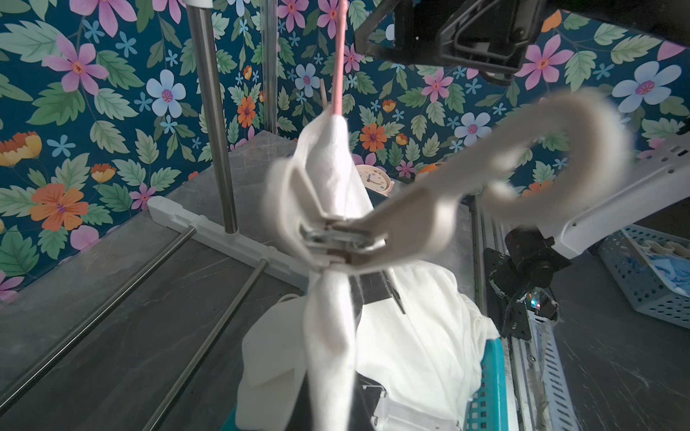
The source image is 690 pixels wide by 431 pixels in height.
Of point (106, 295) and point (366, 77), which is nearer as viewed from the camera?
point (106, 295)

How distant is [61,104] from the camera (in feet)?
1.19

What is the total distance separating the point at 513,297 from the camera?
47.1cm

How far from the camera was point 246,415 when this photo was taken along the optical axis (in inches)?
8.73

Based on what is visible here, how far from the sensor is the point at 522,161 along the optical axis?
0.65 m

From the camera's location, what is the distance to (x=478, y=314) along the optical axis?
331 mm

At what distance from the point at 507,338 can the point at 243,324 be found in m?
0.47

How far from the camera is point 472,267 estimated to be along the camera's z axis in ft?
1.83

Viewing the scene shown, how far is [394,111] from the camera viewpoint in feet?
2.32

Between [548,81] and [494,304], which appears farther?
[548,81]

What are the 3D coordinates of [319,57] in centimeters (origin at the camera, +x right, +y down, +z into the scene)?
(-4.2, -43.4, 69.7)

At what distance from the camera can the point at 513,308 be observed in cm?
47.1

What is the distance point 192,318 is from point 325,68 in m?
0.68

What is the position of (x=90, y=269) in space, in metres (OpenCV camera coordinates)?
(-0.419, 0.084, 0.413)

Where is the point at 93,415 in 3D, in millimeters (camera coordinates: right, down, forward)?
(-291, 225, 289)

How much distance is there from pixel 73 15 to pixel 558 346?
37.14 inches

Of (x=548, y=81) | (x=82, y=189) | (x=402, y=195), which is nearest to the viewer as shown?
(x=402, y=195)

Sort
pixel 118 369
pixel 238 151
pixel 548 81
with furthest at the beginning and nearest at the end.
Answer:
pixel 238 151
pixel 548 81
pixel 118 369

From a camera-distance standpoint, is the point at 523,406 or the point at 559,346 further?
the point at 559,346

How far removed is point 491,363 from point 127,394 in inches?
18.44

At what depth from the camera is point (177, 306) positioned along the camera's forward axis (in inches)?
15.37

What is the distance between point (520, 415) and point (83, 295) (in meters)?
0.70

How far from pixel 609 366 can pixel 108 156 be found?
982mm
